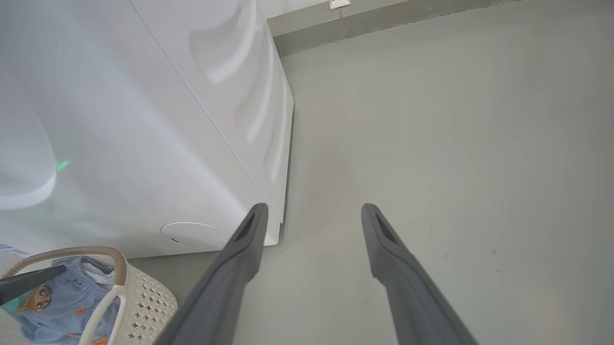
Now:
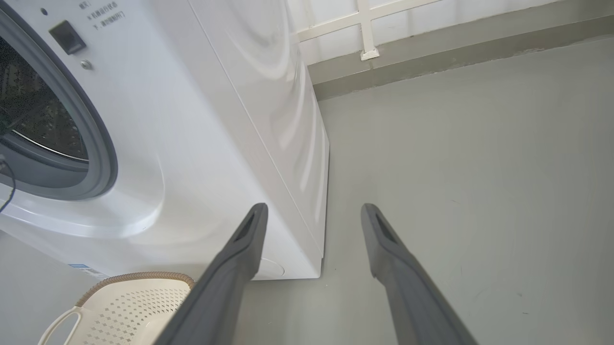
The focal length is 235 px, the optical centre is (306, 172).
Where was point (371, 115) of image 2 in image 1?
[340, 70]
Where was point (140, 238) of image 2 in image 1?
[49, 208]
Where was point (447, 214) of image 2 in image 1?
[416, 170]
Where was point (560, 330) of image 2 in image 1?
[533, 287]
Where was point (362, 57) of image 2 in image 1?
[331, 6]
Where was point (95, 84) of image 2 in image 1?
out of view
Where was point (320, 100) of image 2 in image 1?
[283, 57]
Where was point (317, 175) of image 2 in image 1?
[273, 130]
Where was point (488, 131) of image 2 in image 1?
[462, 82]
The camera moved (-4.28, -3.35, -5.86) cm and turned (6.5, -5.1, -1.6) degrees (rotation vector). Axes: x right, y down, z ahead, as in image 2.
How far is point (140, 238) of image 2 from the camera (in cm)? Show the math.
Same point in image 1: (49, 208)
Lens distortion: too large to triangulate
Depth by eye: about 37.0 cm
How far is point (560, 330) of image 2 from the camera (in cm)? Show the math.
Same point in image 1: (533, 287)
Lens distortion: too large to triangulate
Depth by eye: about 28.1 cm
